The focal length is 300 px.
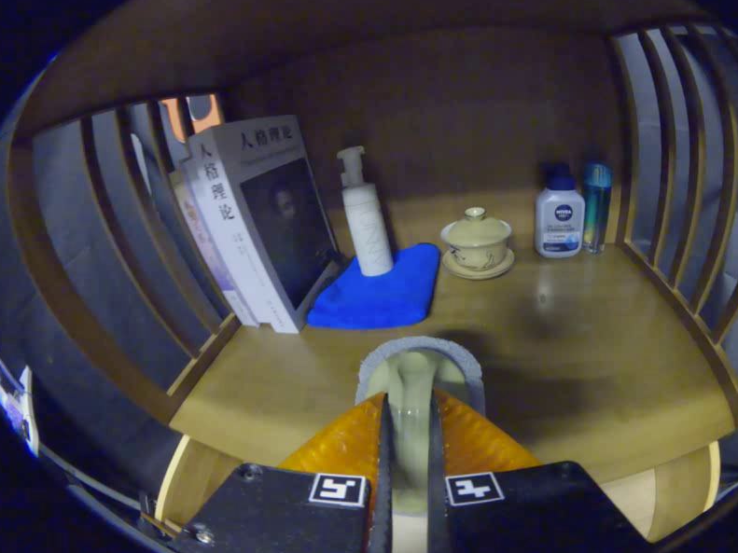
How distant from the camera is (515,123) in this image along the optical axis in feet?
0.921

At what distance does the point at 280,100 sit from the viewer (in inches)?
12.89

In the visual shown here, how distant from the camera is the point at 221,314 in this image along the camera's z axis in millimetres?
359

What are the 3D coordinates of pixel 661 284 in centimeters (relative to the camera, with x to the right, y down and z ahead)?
(31.6, 1.1, 20.8)

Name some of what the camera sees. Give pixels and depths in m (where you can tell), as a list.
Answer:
- side slats (696,187)
- white bottle (559,215): 0.302 m

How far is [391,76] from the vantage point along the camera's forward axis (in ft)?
0.926

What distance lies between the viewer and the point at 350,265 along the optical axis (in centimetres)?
41.9

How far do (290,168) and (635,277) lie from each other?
0.449 metres

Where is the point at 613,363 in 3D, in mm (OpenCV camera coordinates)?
(200, 86, 178)

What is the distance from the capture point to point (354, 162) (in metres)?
0.337

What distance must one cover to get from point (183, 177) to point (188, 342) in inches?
8.18

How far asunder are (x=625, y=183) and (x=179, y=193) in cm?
54.1

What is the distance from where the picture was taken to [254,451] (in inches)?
7.78

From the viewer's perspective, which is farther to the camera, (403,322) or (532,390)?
(403,322)

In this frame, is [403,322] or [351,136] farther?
[351,136]

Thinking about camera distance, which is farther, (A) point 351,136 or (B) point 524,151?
(A) point 351,136

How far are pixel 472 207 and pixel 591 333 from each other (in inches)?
9.12

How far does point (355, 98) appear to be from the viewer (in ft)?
1.018
